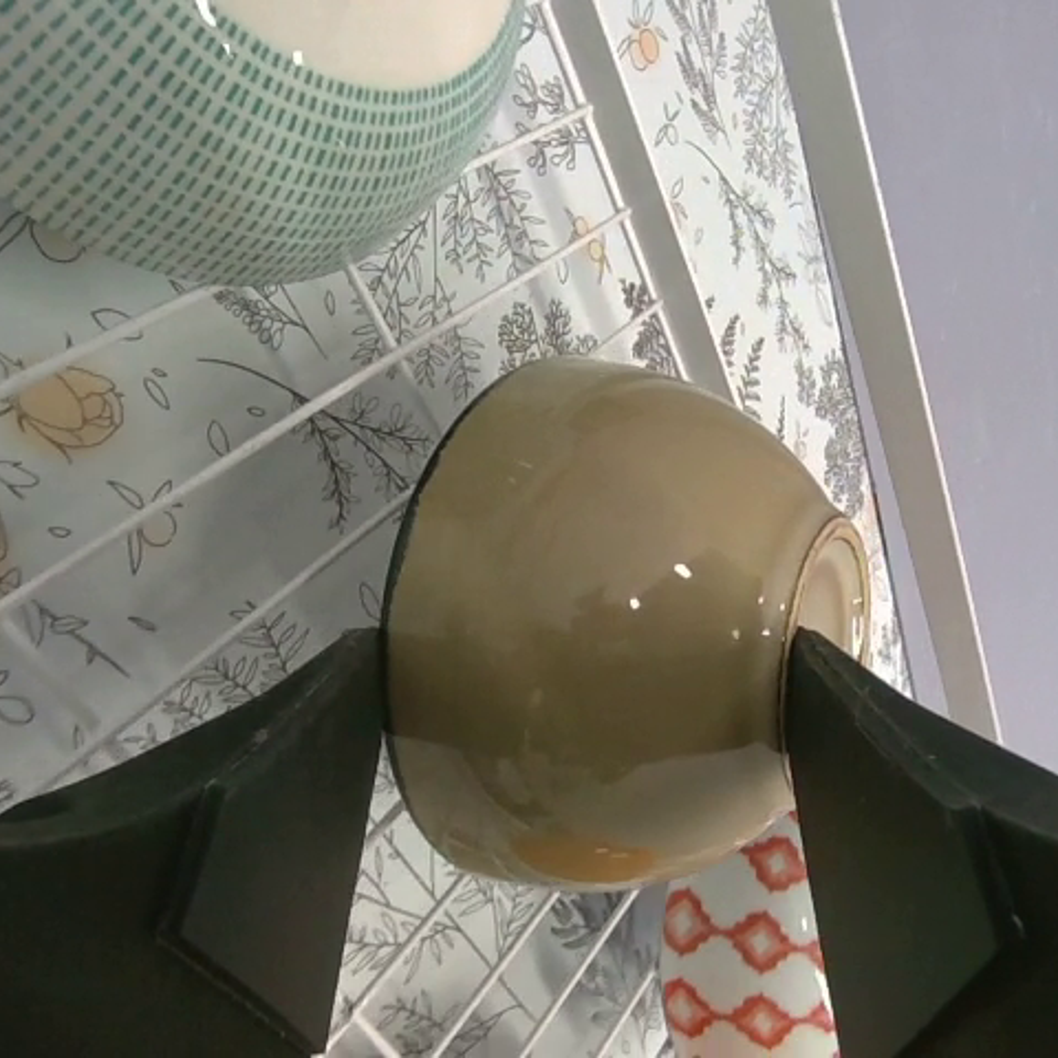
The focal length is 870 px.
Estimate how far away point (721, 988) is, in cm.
23.2
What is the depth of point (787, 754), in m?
0.139
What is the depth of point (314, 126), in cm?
11.7
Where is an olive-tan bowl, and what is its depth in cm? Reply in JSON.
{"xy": [598, 638], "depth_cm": 13.4}
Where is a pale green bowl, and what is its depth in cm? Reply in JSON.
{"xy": [199, 109], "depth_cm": 10.7}
